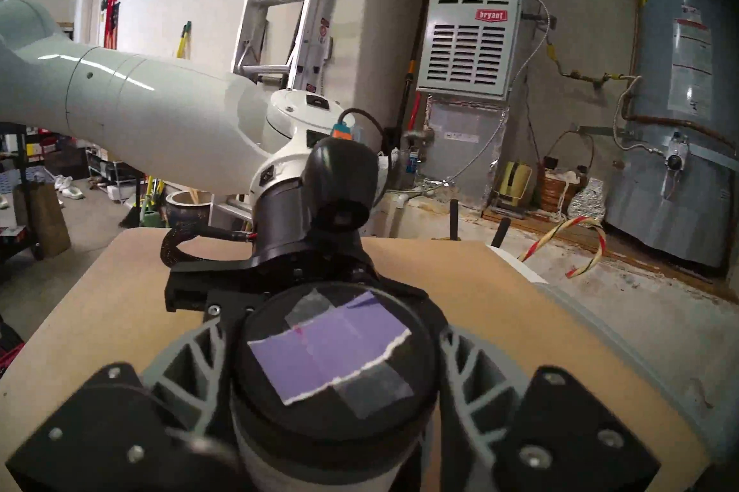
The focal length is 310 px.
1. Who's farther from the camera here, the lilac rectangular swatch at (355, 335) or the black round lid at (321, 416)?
The lilac rectangular swatch
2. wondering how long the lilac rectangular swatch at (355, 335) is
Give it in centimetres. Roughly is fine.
Approx. 5 centimetres
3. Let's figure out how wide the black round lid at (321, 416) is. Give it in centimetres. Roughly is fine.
Approx. 6 centimetres
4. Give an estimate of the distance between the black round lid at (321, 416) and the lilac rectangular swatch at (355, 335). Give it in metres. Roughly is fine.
Approx. 0.03 metres
